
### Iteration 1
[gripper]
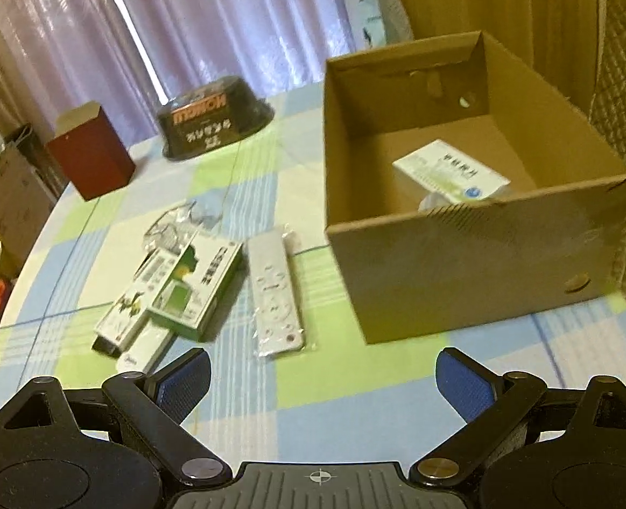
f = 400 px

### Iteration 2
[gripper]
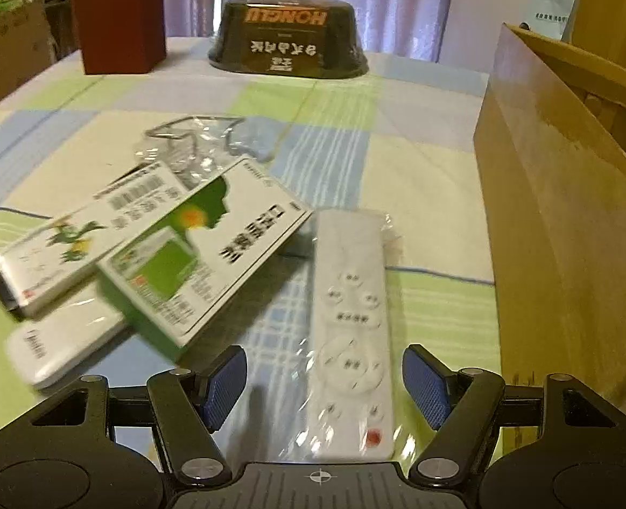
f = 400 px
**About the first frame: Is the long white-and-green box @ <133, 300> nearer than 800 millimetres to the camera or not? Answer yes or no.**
Yes.

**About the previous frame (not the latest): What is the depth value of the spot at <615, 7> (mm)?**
Roughly 500 millimetres.

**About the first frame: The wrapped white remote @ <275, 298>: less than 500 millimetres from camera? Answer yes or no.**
Yes.

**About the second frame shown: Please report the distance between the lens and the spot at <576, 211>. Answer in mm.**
I'd estimate 137 millimetres.

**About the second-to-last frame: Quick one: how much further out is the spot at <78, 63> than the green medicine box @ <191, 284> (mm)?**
About 939 millimetres further away.

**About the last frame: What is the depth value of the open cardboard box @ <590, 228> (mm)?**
The open cardboard box @ <590, 228> sits about 123 millimetres away.

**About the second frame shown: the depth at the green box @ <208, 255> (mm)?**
Its depth is about 187 millimetres.

